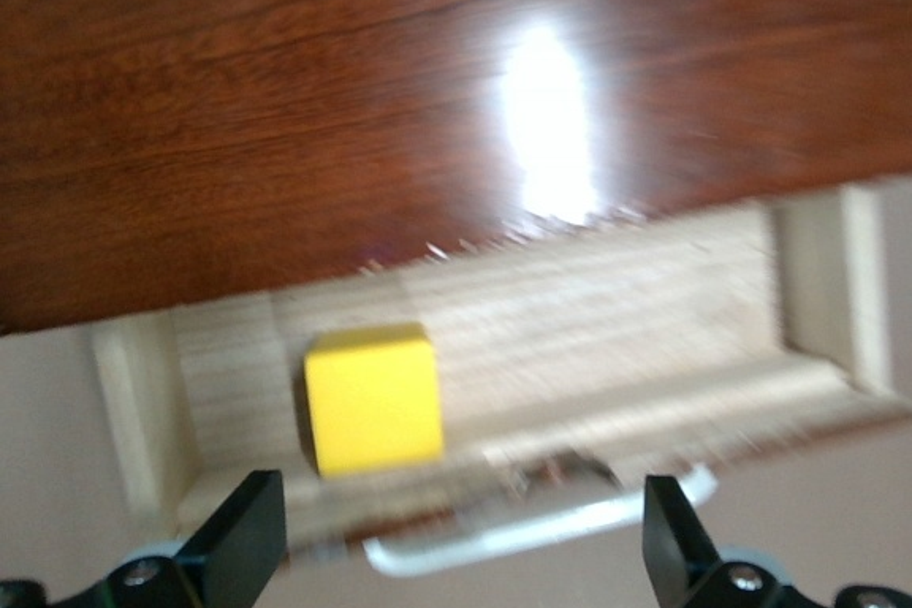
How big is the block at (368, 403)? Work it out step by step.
Physical size ≈ 6.1 cm
Edge pixels: (358, 329), (378, 471)
Apparent size = sqrt((378 - 358)^2 + (471 - 329)^2) = 143 px
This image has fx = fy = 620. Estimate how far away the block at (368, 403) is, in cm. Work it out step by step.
Depth = focal length * physical size / apparent size = 620 * 6.1 / 143 = 26.4 cm
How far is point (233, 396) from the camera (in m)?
0.276
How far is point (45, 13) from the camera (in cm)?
17.8
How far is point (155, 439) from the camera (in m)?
0.233
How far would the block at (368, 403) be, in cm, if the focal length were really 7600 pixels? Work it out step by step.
Depth = focal length * physical size / apparent size = 7600 * 6.1 / 143 = 324.2 cm
